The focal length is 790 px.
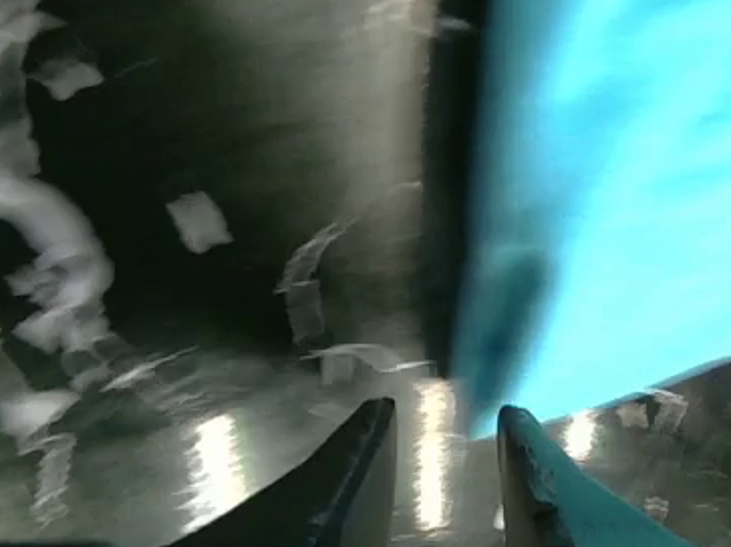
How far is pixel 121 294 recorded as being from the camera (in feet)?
0.411

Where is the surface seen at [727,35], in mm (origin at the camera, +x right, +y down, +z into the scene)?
(62, -41, 131)

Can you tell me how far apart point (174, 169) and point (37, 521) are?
0.221 ft

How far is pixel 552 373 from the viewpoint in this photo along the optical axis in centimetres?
15.2

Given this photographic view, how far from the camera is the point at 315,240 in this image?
5.37 inches

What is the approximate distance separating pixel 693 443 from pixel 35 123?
0.692 feet

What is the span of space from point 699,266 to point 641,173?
0.034 metres

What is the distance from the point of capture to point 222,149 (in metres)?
0.121

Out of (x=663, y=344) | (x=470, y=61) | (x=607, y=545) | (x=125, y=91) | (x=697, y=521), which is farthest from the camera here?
(x=697, y=521)

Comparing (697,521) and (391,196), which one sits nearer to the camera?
(391,196)

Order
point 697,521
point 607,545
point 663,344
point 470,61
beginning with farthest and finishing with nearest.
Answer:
point 697,521 → point 663,344 → point 470,61 → point 607,545

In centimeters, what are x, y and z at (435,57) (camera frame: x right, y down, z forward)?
(1.2, -3.5, 13.0)

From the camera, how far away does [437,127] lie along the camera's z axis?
13.6 cm

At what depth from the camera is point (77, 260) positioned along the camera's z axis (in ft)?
0.392

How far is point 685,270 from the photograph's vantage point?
0.152 metres

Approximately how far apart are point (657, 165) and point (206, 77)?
76 millimetres

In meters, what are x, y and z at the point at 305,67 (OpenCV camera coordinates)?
(-0.009, -0.031, 0.121)

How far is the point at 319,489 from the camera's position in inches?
3.82

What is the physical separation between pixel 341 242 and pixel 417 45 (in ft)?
0.116

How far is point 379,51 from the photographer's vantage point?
0.125m

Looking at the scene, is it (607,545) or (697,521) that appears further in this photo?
(697,521)

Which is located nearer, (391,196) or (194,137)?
(194,137)

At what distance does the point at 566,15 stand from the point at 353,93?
0.035 m
